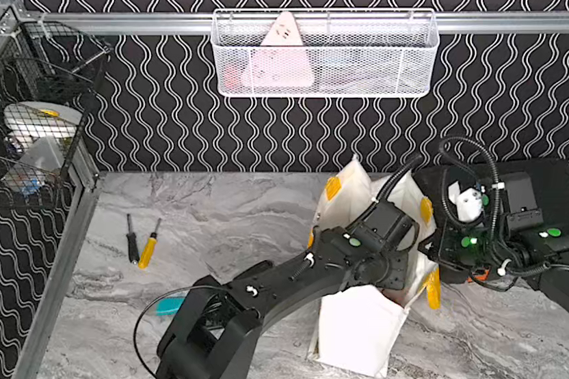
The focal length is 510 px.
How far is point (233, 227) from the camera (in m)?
1.142
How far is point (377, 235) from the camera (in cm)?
74.3
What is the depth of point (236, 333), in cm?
53.1
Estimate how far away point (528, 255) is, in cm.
61.0
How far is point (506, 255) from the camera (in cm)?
62.9
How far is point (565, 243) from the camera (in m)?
0.597
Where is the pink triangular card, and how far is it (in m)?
(279, 61), 0.881 m
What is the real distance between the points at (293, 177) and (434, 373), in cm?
57.3
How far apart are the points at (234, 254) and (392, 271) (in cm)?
37.8
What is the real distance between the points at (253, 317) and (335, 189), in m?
0.410
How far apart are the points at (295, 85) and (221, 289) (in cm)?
48.6
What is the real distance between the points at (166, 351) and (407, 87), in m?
0.631
